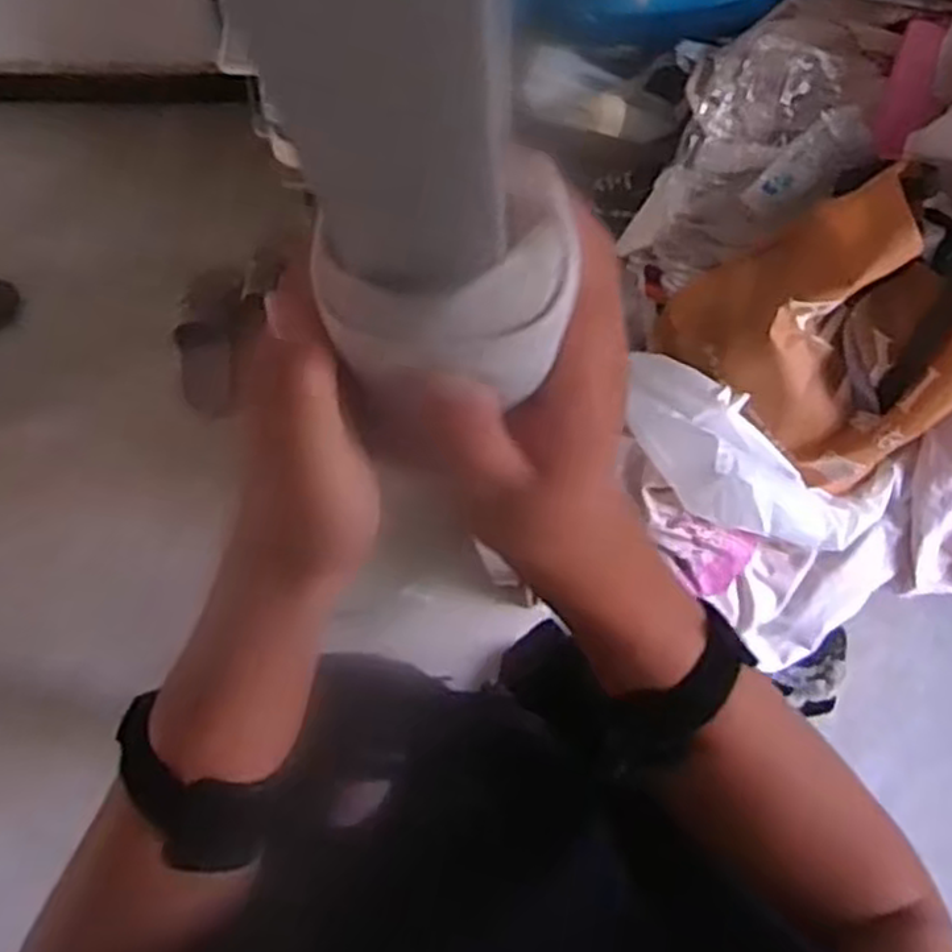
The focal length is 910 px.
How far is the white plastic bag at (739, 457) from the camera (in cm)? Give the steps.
Edges: (628, 389), (877, 521)
Actual span ≈ 28.2 cm
Apparent span = sqrt((877 - 628)^2 + (521 - 389)^2) = 282 px
Depth = focal length * actual span / apparent span = 910 * 28.2 / 282 = 91.0 cm
